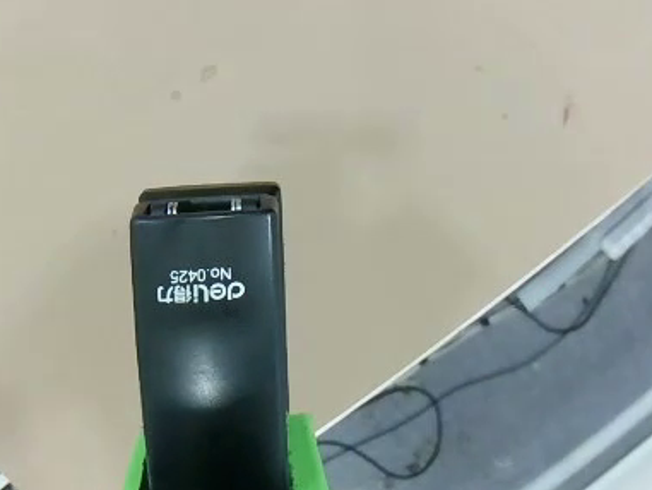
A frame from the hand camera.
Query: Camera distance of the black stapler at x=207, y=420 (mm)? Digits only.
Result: 107
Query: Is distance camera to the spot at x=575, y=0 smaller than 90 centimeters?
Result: Yes.
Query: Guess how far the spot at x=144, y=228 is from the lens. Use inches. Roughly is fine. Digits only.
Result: 4
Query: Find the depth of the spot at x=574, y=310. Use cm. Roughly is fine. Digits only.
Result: 141
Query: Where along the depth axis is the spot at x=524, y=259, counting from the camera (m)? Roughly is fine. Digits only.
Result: 0.39
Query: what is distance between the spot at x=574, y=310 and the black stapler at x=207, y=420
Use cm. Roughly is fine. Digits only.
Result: 145
